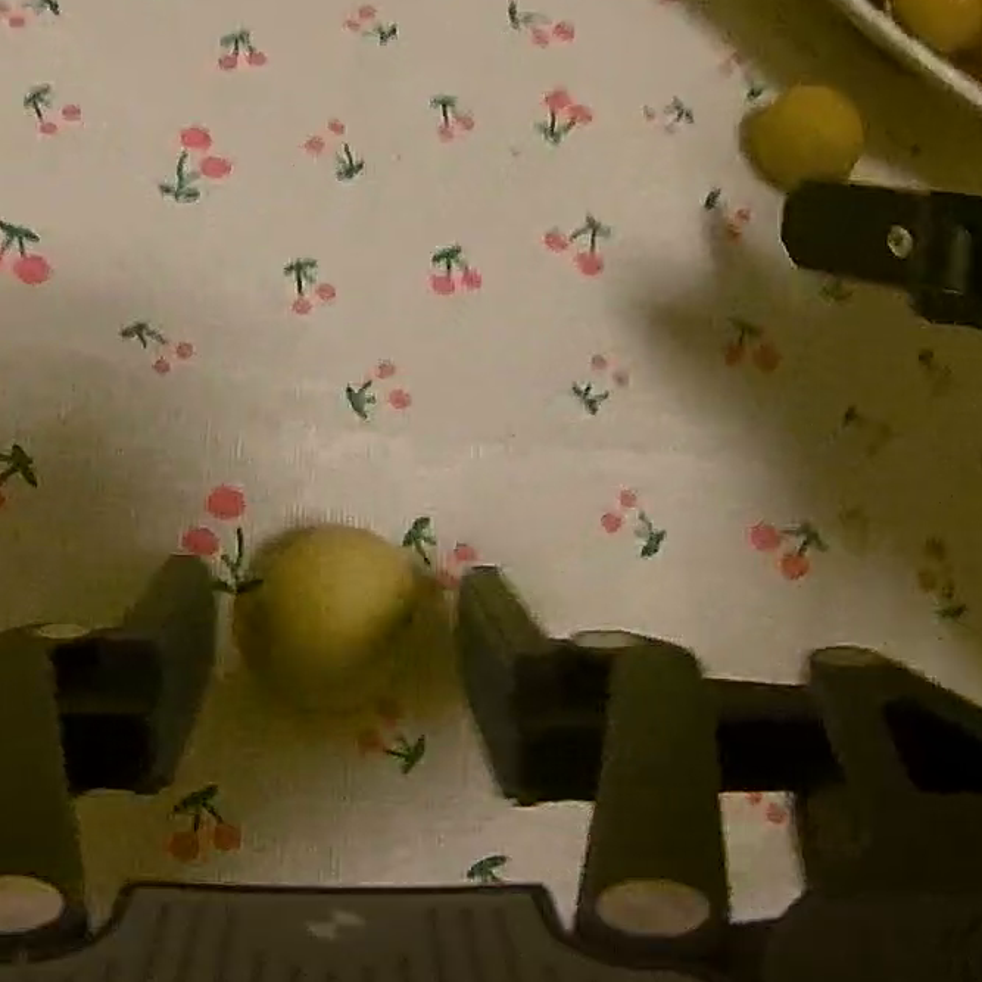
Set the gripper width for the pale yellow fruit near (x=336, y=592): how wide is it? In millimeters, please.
23 mm
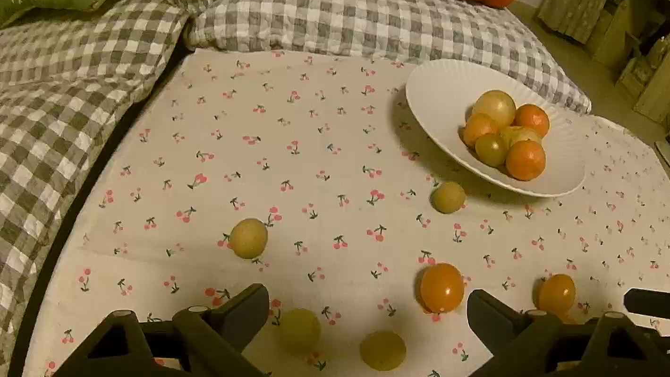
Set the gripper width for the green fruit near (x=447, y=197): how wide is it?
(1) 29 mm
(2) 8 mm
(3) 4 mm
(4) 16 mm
(1)
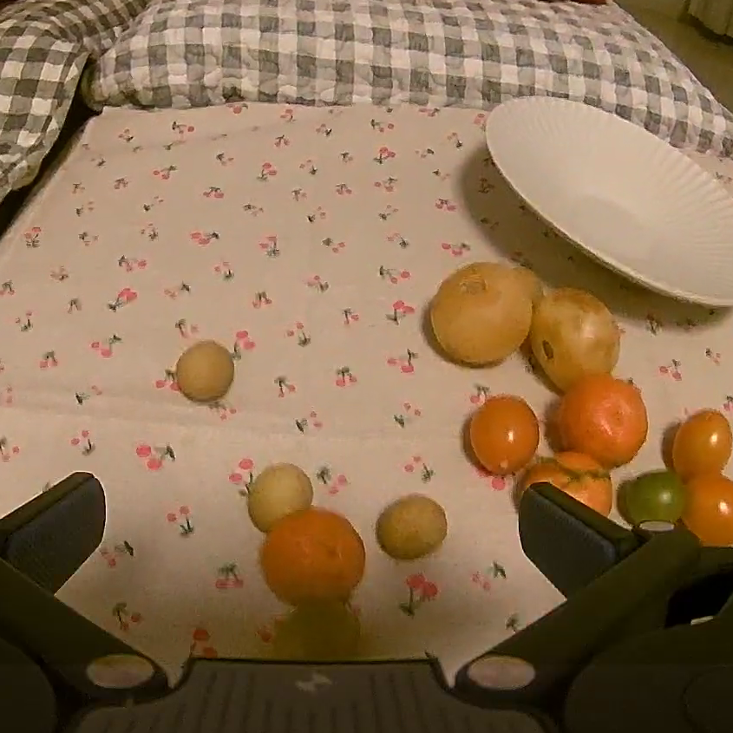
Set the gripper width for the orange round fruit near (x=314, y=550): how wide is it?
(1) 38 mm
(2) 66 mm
(1)
